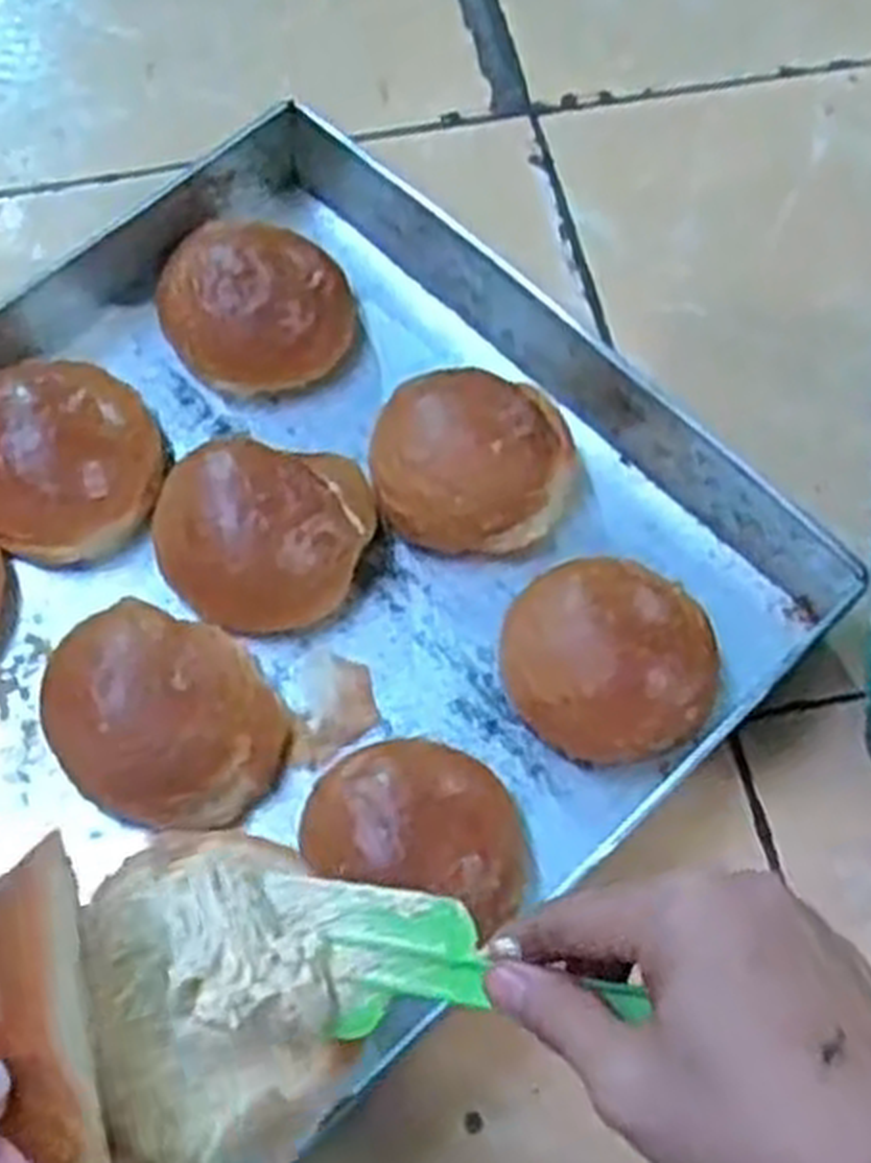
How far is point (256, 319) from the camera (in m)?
0.65
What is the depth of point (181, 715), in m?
0.56
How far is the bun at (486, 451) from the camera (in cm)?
63.4
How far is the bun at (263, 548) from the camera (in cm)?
61.7
